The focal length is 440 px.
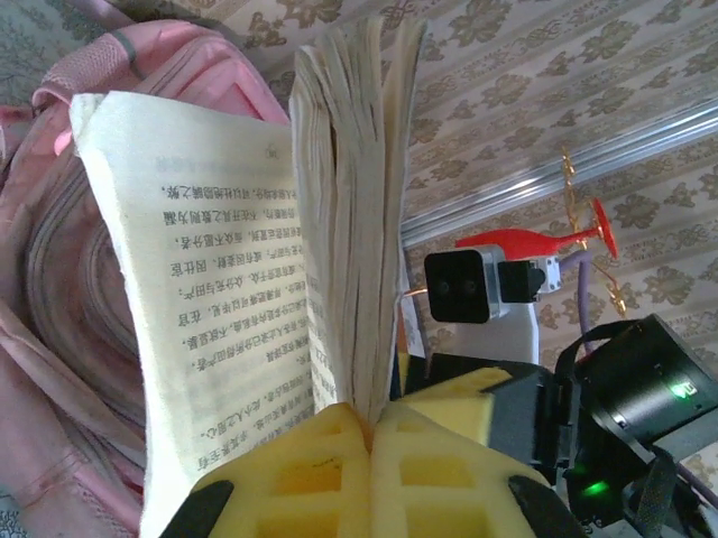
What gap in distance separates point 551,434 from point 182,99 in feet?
1.174

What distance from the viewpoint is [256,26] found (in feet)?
1.480

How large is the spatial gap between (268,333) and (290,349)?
0.036 feet

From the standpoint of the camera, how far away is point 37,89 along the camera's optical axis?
11.33 inches

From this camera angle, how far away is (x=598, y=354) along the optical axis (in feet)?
0.860

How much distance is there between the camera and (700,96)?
0.689 meters

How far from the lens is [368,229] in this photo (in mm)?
96

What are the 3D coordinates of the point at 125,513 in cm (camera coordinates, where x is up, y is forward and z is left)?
(-13.2, 23.4, 12.9)

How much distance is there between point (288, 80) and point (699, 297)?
705 mm

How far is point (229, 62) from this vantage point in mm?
418

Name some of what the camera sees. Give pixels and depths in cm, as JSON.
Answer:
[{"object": "backpack", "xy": [67, 337], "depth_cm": 23.2}]

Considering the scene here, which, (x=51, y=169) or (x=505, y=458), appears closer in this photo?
(x=505, y=458)

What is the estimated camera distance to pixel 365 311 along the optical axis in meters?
0.095

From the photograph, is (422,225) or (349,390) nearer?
(349,390)

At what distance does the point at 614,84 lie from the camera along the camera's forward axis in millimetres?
639

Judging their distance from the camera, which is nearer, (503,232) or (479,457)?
(479,457)

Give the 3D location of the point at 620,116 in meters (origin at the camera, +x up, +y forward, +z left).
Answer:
(0.255, 0.717, -0.427)

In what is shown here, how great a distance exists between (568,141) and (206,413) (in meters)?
0.801
